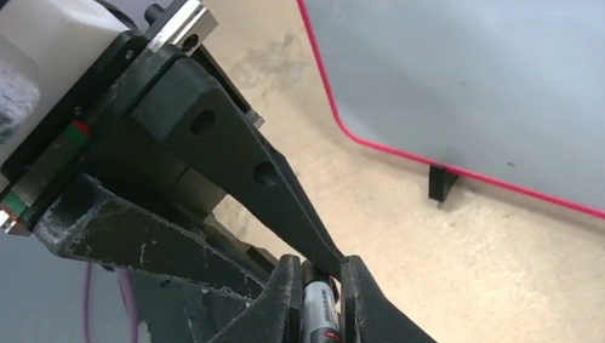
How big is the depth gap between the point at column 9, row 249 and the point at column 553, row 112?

about 390 mm

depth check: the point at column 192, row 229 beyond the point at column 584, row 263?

no

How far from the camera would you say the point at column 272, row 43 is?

about 616 mm

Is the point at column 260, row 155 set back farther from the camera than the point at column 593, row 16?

no

